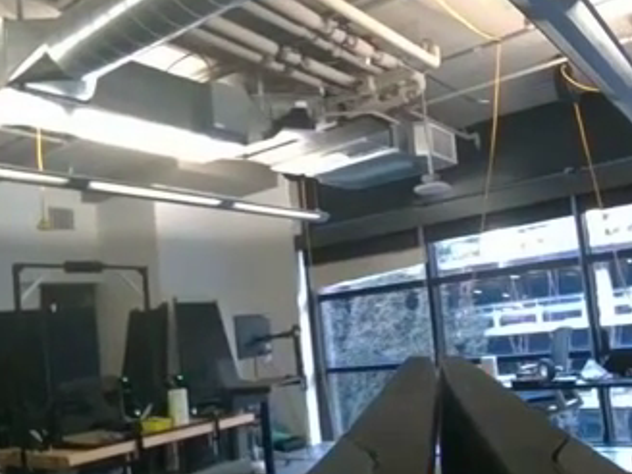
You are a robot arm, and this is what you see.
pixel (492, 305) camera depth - 4.85 meters
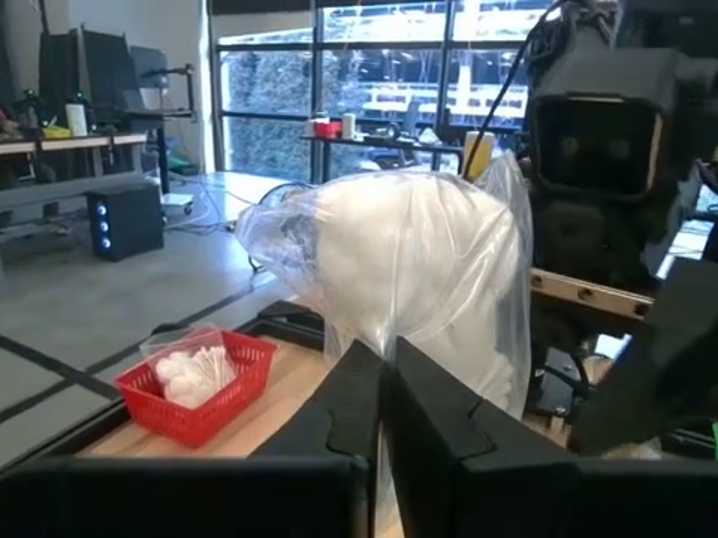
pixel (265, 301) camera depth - 2.96 meters
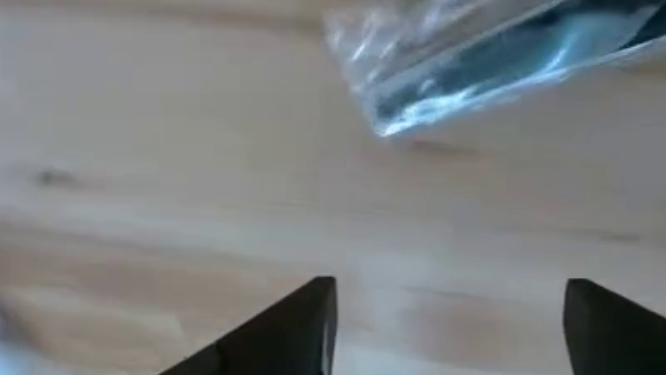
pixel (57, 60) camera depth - 0.15 meters
